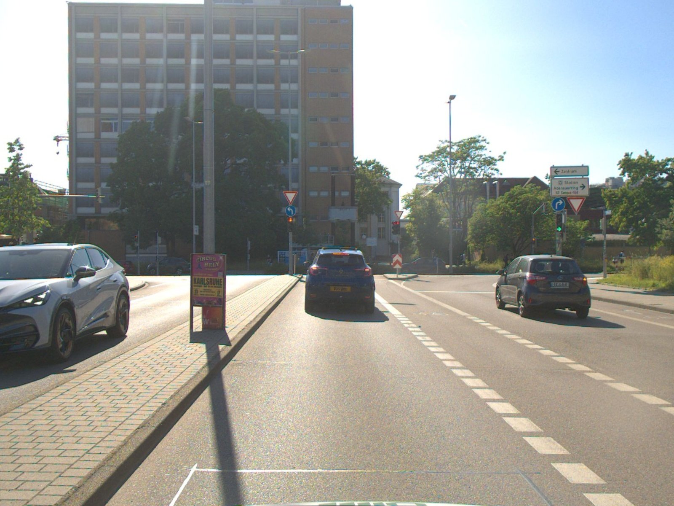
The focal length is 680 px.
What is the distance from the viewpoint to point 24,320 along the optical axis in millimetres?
8973

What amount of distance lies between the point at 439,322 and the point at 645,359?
5466 mm

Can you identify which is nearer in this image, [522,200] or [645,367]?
[645,367]

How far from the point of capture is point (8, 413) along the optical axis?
5.71m

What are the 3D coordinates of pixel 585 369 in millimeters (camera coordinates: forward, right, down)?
(9417, 3435, 1532)

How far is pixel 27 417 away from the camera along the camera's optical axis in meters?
5.74

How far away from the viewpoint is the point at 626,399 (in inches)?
292

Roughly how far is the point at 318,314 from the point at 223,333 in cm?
533

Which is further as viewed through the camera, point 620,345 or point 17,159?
point 17,159

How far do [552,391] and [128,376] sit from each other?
4795 millimetres

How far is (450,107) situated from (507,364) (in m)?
43.0

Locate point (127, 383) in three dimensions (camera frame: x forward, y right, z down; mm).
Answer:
(7134, -2202, 1302)

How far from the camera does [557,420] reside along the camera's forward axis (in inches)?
251

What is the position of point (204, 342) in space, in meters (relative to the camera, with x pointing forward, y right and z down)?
(10.29, -2.00, 1.29)

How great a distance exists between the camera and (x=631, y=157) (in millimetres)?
71673

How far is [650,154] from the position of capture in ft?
249

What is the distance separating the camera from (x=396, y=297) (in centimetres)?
2315

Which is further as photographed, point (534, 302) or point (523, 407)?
point (534, 302)

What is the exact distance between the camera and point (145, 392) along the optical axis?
6787mm

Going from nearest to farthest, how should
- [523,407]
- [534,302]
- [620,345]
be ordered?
[523,407], [620,345], [534,302]

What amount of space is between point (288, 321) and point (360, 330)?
204 centimetres

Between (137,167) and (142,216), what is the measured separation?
24.3 feet

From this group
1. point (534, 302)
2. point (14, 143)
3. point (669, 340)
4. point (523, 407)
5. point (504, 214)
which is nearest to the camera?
point (523, 407)
